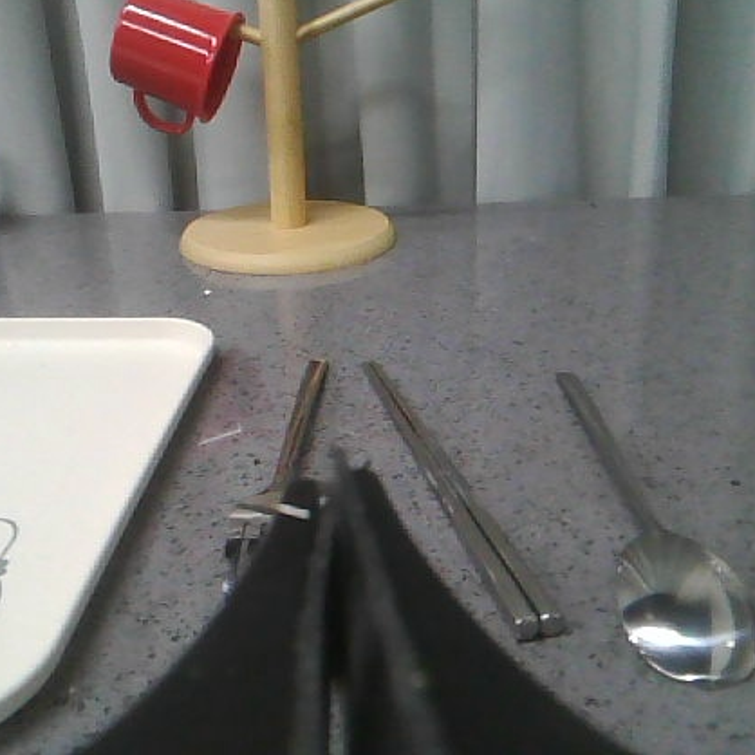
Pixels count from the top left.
Question: Which way, left or right, should the view swing so the shot moves off the fork near 255,512 and onto the spoon near 683,605?
Answer: right

Question: If a cover slid in from the right edge of the image, would the spoon near 683,605 be hidden before or after the fork near 255,512?
Answer: before

